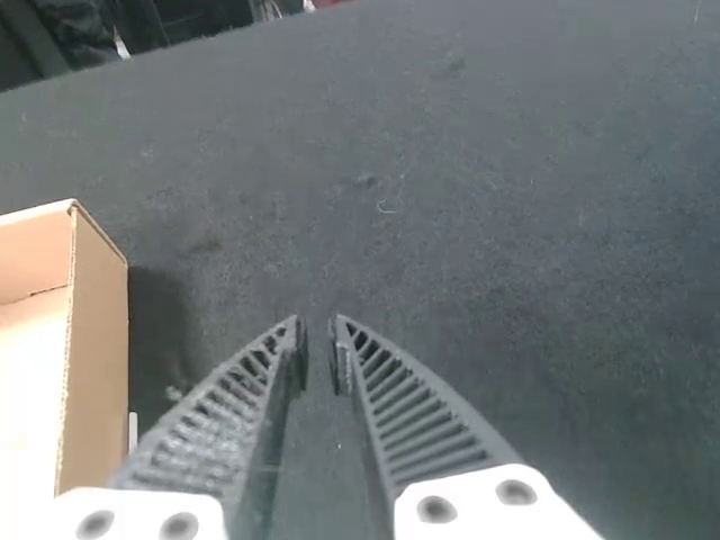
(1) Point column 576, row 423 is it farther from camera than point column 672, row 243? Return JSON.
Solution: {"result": false}
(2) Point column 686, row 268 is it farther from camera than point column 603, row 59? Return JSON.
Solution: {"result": false}
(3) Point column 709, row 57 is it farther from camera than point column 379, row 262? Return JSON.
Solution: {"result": true}
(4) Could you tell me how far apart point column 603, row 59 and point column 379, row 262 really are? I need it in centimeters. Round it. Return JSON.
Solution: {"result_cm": 20}
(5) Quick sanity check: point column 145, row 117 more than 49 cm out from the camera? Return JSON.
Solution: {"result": false}
